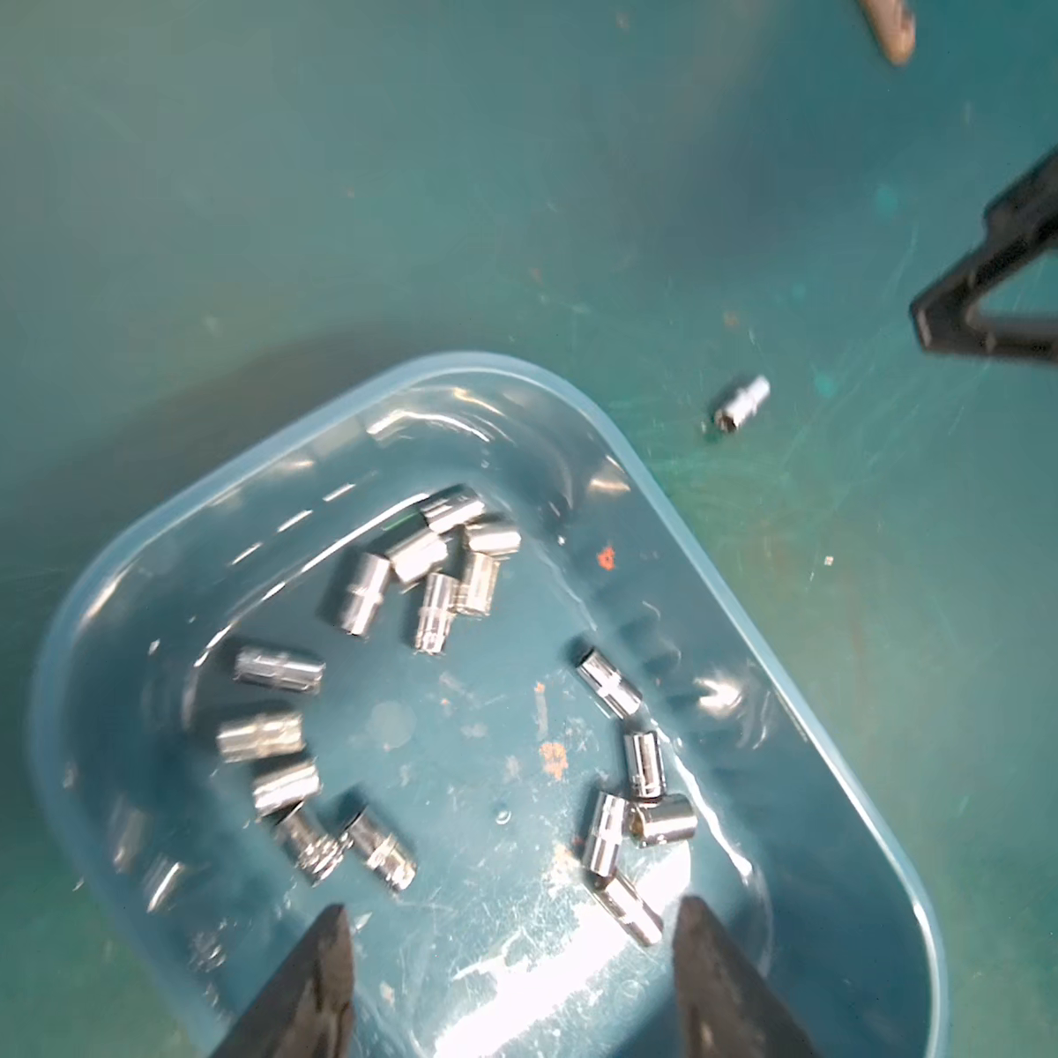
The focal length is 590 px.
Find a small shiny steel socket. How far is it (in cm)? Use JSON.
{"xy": [379, 846], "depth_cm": 19.0}
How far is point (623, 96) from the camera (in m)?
0.265
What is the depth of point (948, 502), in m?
0.283
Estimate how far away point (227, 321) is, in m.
0.205
